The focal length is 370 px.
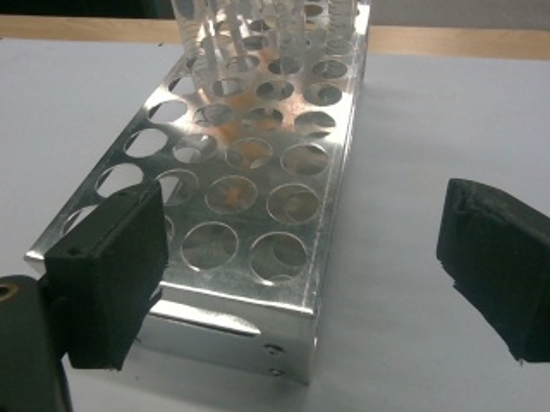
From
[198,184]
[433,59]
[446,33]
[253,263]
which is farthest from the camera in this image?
[446,33]

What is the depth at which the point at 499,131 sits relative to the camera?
264 mm

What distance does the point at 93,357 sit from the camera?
71 millimetres

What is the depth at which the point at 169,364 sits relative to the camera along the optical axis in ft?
0.566

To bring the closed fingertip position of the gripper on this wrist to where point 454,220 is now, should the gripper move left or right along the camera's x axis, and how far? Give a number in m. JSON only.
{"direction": "right", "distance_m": 0.035}

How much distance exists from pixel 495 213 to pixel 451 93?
0.253 m

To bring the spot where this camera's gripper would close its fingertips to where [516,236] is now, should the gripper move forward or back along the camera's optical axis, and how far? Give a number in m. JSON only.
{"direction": "back", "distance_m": 0.038}

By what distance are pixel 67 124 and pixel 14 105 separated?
0.070 metres

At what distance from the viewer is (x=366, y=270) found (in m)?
0.199

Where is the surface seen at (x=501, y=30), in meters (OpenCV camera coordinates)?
(0.244, -0.190, 0.399)

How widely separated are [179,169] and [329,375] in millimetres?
111

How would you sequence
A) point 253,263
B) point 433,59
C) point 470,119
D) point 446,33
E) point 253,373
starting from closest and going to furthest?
point 253,263 → point 253,373 → point 470,119 → point 433,59 → point 446,33

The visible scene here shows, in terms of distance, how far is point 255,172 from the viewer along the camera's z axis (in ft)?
0.483

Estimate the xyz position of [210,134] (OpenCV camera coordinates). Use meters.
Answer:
(-0.028, -0.031, 0.163)

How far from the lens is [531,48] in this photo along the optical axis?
1.218 ft

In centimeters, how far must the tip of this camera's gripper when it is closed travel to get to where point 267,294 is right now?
2.4

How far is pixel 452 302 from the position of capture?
0.604ft

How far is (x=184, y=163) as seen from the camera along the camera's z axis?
152 millimetres

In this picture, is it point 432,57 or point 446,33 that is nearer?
point 432,57

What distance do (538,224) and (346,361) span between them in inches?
4.65

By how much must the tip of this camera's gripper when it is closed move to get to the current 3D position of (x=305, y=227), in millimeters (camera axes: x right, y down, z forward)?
(1, 1, 19)

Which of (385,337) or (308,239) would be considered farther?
(385,337)

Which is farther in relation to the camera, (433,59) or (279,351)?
(433,59)

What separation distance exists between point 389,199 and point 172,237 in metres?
0.146

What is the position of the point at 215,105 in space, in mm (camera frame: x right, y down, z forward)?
(-28, -48, 177)

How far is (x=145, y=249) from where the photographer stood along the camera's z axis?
8.6 cm

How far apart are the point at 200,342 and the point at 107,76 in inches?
11.56
